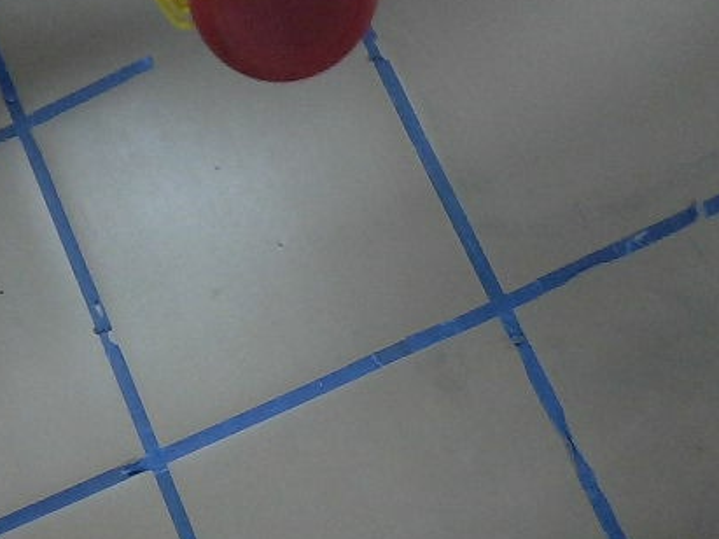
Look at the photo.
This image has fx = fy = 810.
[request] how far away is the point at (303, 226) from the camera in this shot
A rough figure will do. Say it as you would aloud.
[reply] Five hundred twenty-seven millimetres.
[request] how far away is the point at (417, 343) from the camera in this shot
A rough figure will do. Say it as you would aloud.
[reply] Five hundred eleven millimetres.
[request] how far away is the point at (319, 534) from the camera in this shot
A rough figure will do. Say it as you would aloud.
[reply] Five hundred millimetres.
